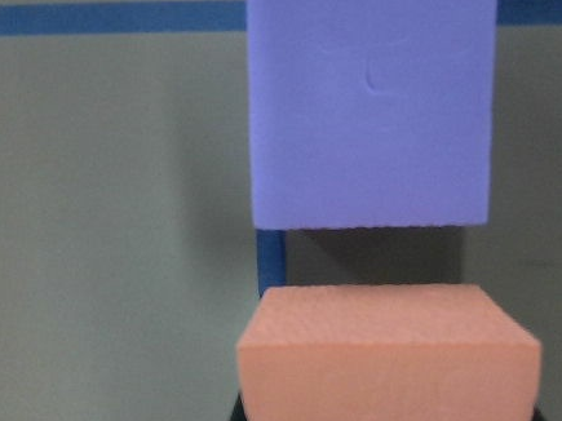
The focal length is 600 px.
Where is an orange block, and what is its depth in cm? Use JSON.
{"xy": [392, 394], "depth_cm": 12.1}
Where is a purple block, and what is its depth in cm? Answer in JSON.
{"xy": [371, 61], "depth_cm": 13.6}
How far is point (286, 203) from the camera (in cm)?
13.9
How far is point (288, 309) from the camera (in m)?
0.14
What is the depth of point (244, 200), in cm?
21.2
